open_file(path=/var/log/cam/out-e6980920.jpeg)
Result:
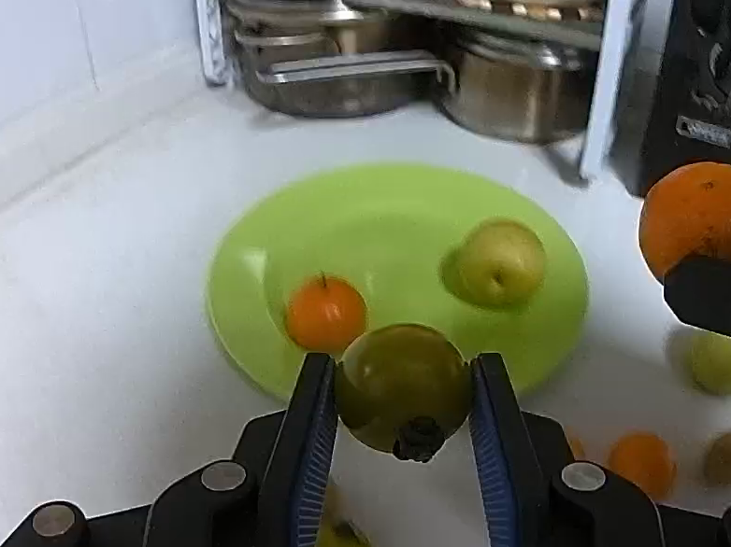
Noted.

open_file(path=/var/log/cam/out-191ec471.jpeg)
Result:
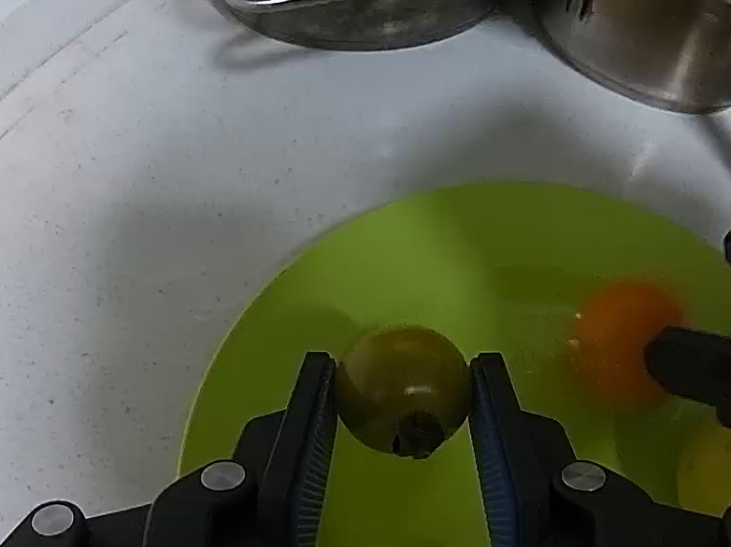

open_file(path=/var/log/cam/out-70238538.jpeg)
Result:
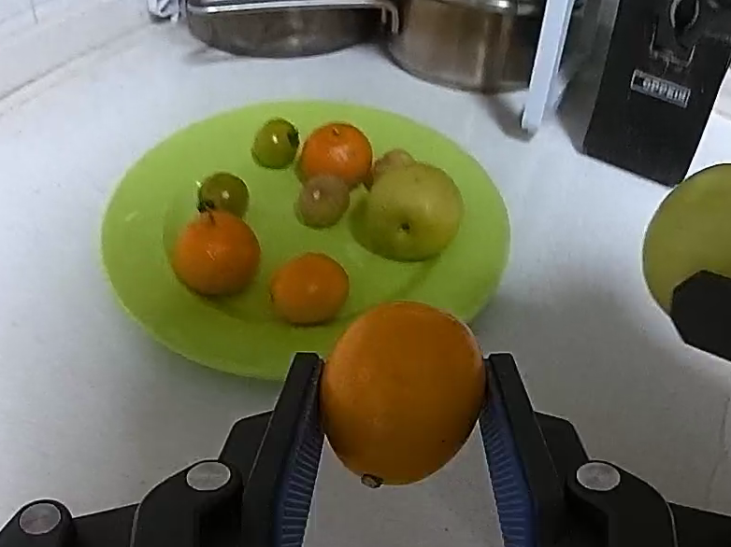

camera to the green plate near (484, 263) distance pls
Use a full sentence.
The range from the camera to the green plate near (484, 263) is 28.8 cm.
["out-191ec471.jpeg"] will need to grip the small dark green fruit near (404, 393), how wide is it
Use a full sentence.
Edge to edge, the small dark green fruit near (404, 393) spans 2.6 cm.
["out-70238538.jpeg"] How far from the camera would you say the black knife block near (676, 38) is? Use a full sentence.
The picture puts the black knife block near (676, 38) at a depth of 33.5 cm.
